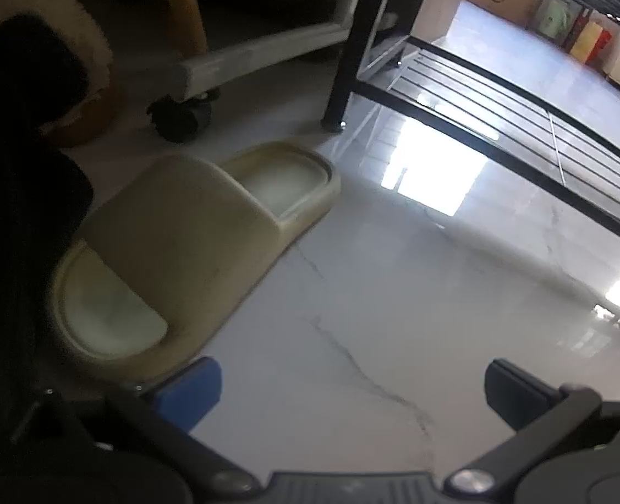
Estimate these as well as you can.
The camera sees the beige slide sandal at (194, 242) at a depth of 0.20 metres.
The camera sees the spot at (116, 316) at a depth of 0.20 metres.
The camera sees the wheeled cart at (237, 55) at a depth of 0.30 metres.
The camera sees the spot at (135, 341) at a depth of 0.19 metres.
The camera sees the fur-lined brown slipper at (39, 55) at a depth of 0.23 metres.
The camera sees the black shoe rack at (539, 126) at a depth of 0.59 metres.
